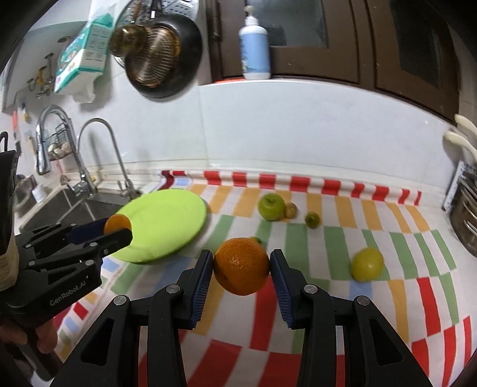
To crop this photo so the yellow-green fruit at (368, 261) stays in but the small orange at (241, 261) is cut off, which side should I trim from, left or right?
left
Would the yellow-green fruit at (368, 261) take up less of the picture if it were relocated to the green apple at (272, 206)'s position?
yes
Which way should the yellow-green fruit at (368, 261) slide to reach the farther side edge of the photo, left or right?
left
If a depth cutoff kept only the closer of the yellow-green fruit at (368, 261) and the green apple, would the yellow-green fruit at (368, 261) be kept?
yes
